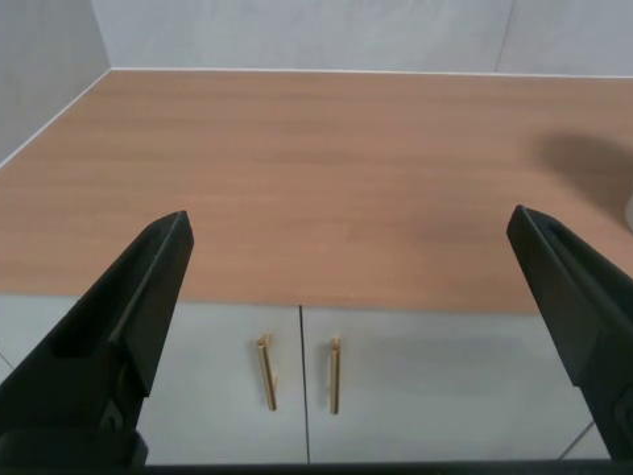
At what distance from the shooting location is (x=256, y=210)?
0.502 meters

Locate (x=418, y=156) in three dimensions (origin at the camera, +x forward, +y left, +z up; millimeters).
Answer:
(606, -144, 114)

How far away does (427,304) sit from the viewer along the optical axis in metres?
0.401

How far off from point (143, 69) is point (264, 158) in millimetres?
454

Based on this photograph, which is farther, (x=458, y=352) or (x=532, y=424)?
(x=532, y=424)

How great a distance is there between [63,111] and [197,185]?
0.345 meters

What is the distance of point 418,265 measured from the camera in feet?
1.423

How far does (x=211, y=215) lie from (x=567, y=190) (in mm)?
447

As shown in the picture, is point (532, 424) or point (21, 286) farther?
point (532, 424)

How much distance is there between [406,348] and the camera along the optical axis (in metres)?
0.467

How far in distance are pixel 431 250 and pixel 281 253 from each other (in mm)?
158

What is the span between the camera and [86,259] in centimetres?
43.7

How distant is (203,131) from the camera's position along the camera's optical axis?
65.5 cm

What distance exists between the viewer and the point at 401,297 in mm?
403

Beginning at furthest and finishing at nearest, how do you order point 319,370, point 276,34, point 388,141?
point 276,34, point 388,141, point 319,370

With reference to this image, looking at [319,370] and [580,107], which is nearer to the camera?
[319,370]

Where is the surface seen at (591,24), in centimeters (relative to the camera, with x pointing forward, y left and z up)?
(77.8, -50.5, 39.1)

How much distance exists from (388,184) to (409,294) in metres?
0.190

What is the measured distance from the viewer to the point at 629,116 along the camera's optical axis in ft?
2.334

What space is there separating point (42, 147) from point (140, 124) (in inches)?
5.41

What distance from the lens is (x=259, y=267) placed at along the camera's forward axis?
0.428m

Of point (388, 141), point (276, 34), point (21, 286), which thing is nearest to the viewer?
point (21, 286)

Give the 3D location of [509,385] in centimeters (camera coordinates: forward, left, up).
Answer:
(52.3, -23.9, -18.3)
